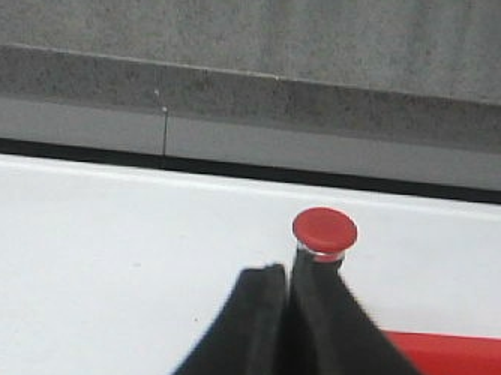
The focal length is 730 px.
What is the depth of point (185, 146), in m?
0.59
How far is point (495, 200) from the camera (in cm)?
62.3
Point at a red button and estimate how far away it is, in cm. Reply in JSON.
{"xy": [326, 230], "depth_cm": 42.8}
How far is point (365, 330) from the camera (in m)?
0.10
